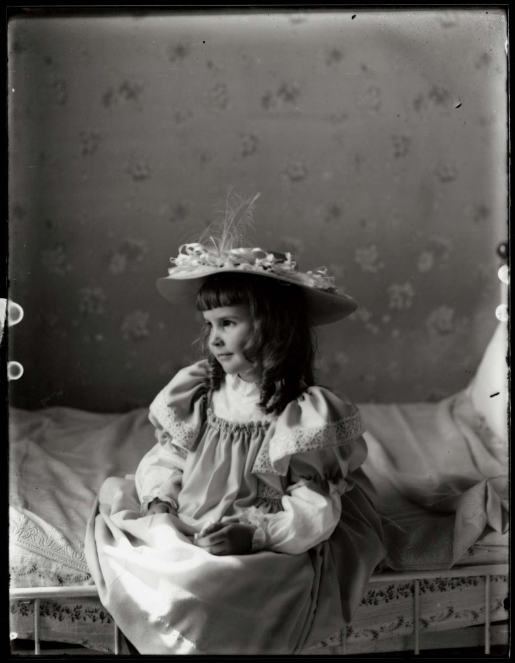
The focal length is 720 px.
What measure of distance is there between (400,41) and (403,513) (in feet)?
3.38

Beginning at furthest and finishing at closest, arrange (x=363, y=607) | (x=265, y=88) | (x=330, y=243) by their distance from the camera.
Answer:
(x=330, y=243)
(x=265, y=88)
(x=363, y=607)

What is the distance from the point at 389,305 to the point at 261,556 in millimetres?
878

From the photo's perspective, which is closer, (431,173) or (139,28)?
(139,28)

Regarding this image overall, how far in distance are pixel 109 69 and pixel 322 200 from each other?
685 mm

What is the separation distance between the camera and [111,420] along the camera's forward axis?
1801mm

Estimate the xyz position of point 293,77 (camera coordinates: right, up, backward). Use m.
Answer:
(0.08, 0.56, -1.57)

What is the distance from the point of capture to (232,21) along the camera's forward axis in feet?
4.72

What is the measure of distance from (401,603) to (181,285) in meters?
0.78

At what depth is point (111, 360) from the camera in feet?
5.64

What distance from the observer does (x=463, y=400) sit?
1896 mm

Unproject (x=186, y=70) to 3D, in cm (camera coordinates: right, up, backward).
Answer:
(-15, 56, -153)

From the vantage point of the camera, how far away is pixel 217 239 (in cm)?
153

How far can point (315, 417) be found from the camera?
134 cm

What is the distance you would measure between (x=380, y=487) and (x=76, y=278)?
88 centimetres

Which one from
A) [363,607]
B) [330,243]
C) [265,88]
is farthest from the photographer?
[330,243]

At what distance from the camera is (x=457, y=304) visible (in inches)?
70.7

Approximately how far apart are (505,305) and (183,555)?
80 centimetres

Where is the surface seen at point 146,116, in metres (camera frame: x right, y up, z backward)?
(-0.26, 0.49, -1.64)

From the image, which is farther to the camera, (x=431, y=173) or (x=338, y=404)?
(x=431, y=173)

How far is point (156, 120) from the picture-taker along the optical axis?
1.66m

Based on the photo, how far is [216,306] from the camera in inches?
55.4
